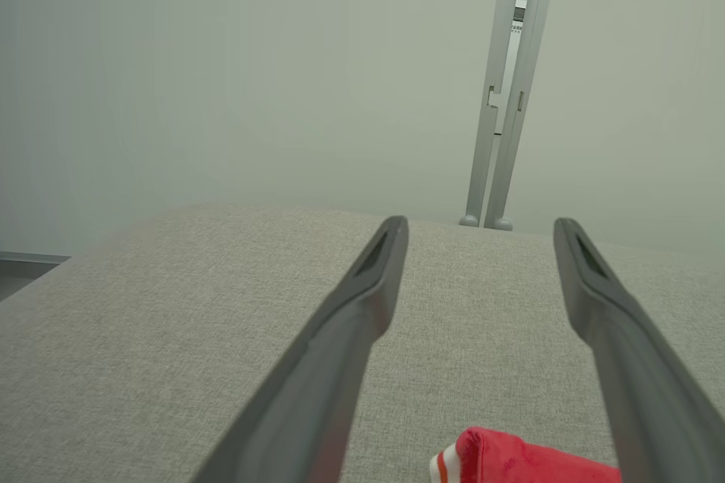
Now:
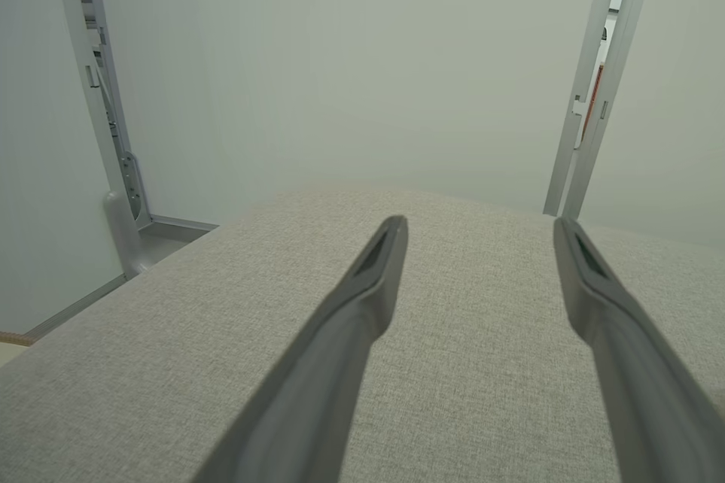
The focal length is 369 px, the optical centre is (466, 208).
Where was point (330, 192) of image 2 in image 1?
[184, 223]
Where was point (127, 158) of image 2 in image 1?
out of view
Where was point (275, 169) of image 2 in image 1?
[141, 185]
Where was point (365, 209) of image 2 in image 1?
[226, 245]
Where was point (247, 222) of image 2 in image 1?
[55, 280]
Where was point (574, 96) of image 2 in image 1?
[488, 87]
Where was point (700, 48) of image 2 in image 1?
[614, 33]
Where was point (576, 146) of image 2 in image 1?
[494, 141]
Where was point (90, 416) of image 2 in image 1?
out of view
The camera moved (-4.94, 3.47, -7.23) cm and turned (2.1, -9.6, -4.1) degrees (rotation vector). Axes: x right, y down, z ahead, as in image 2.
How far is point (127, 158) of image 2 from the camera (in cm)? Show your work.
In image 1: out of view, so can't triangulate
Estimated depth ≈ 87.5 cm
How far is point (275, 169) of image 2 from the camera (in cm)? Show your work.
In image 1: (141, 185)
Lens distortion: too large to triangulate
Estimated depth ≈ 85.8 cm
